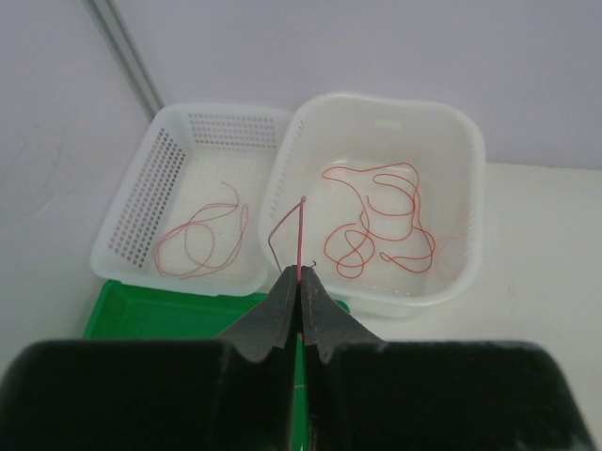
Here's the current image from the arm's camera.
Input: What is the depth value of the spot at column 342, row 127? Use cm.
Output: around 65.4 centimetres
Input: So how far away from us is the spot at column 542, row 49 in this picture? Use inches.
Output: around 19.6 inches
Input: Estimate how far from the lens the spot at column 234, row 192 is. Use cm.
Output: around 70.2 centimetres
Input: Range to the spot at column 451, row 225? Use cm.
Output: around 55.0 centimetres
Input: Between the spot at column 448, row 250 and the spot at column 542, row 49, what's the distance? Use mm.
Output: around 308 millimetres
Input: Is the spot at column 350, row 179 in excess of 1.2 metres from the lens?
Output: no
